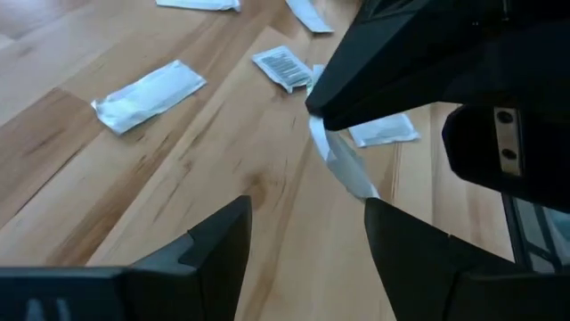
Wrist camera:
The thin white packet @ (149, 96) stays put; if you carried the white strip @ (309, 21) there, would you move it right or left across the image?
[1] left
[2] right
[1]
Is 6 centimeters of forward travel enough to carry the fingertips beyond the point where they line up with the thin white packet?
[1] No
[2] Yes
[1]
Versus the thin white packet, is the white strip closer or farther in camera depth?
[1] closer
[2] farther
[2]
The white strip doesn't move. Which direction in the frame, up or down, does the thin white packet have to travel to reach it?
[1] down
[2] up
[2]
